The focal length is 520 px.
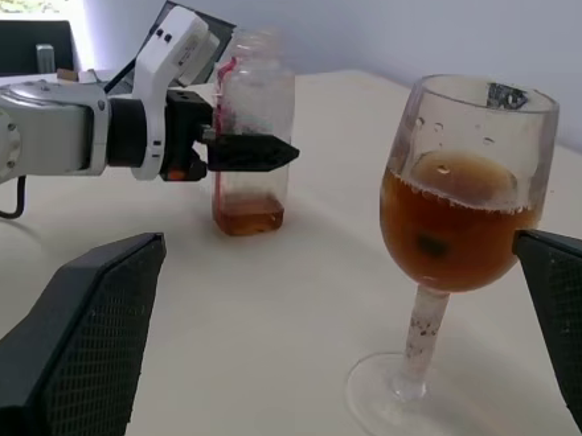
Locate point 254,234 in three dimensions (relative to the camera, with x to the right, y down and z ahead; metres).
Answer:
(-0.030, 0.014, 0.433)

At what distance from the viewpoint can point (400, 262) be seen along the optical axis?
22.7 centimetres

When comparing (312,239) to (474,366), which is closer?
(474,366)

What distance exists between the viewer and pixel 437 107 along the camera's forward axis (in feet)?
0.650

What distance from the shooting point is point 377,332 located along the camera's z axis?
13.42 inches

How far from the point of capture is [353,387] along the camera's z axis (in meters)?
0.298

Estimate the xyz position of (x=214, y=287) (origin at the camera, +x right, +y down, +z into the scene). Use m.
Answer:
(-0.053, 0.049, 0.368)

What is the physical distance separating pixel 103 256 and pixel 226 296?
282 millimetres

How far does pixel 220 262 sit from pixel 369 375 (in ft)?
0.477

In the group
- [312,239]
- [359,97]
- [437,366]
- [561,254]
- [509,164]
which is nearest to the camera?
[561,254]

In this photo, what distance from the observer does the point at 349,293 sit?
0.376m

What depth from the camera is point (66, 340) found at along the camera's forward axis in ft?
0.209

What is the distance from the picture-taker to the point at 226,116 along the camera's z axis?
372 millimetres

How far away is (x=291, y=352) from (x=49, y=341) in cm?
26.5

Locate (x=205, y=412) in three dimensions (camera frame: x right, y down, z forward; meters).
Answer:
(-0.044, 0.101, 0.274)

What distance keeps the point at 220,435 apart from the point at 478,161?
0.179 metres

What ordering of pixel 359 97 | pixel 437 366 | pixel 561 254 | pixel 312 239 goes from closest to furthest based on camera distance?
pixel 561 254 < pixel 437 366 < pixel 312 239 < pixel 359 97

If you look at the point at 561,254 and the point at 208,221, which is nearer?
the point at 561,254

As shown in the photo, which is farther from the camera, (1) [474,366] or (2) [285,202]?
(2) [285,202]

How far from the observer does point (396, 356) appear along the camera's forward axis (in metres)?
0.322

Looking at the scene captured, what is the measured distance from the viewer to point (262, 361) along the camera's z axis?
309 mm

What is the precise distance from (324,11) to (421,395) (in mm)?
839

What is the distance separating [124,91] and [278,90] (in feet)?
0.356
